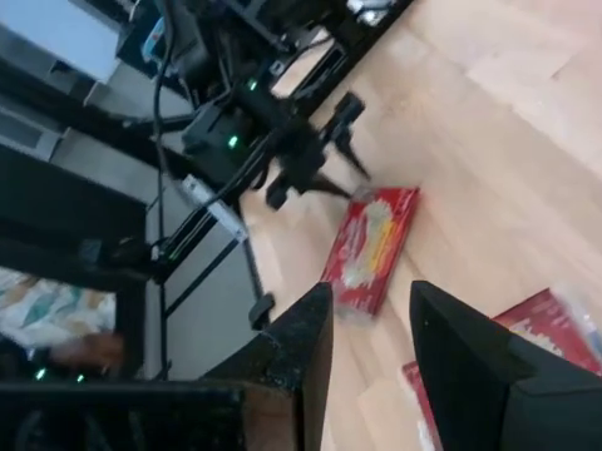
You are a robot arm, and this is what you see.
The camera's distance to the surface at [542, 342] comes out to 0.315 meters.
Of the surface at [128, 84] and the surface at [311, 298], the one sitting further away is the surface at [128, 84].
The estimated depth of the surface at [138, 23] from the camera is 2.357 meters.
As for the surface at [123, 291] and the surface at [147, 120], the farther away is the surface at [123, 291].
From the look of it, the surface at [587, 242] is 0.327 meters from the camera.
